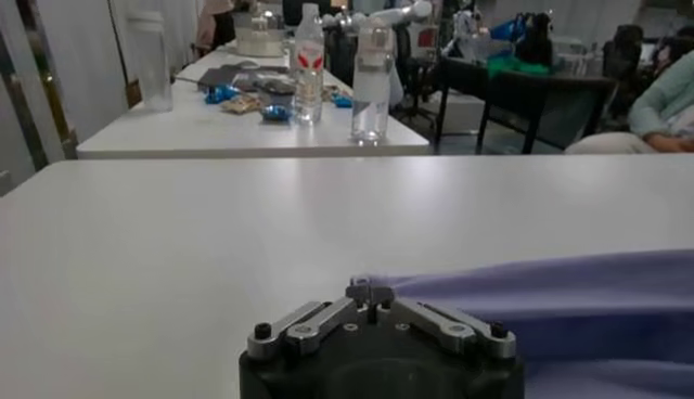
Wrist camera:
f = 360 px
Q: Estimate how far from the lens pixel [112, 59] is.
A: 94.0 inches
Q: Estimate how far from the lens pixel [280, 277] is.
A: 12.2 inches
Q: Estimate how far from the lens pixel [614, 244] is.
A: 15.3 inches
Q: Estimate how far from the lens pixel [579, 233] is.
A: 15.9 inches
